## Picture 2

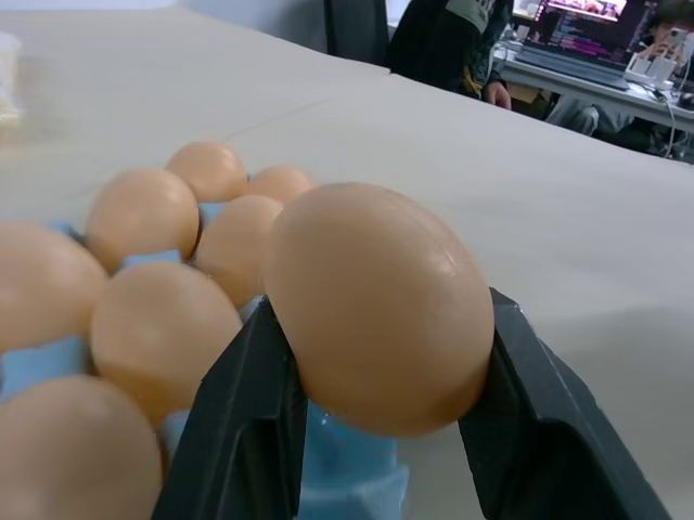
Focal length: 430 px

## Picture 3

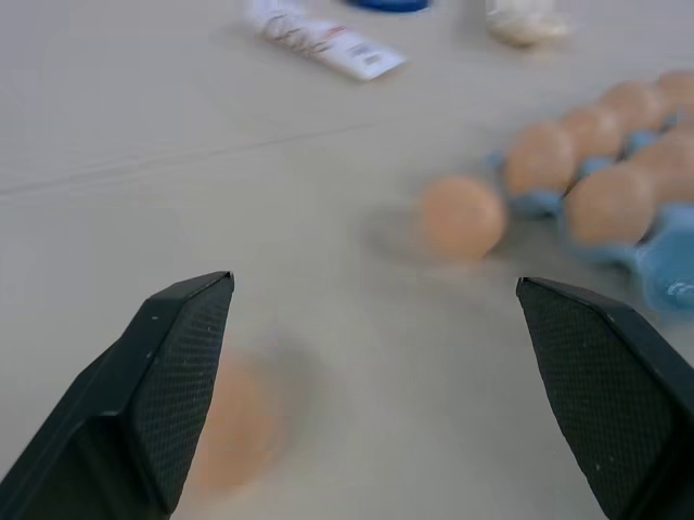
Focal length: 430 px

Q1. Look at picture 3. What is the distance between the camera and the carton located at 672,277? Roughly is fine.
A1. Approximately 19 cm.

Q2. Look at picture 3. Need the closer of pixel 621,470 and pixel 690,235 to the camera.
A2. It looks like pixel 621,470 is nearer.

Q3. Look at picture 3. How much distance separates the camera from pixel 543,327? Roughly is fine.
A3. Depth: 9 cm.

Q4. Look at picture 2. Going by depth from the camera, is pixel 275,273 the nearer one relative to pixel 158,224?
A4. Yes

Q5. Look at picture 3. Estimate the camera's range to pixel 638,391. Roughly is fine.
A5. It's about 6 cm away.

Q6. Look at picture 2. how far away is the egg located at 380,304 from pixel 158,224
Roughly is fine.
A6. They're about 13 cm apart.

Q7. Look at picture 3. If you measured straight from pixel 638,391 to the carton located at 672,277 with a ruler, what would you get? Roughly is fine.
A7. It comes to 16 cm.

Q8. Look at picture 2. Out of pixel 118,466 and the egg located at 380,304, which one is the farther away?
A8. Pixel 118,466 sits farther back.

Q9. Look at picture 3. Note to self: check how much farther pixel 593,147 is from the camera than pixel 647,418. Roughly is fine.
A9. Looks like 16 cm.

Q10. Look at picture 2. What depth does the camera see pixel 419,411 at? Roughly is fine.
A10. Pixel 419,411 sits about 7 cm away.

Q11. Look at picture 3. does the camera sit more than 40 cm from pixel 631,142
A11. No

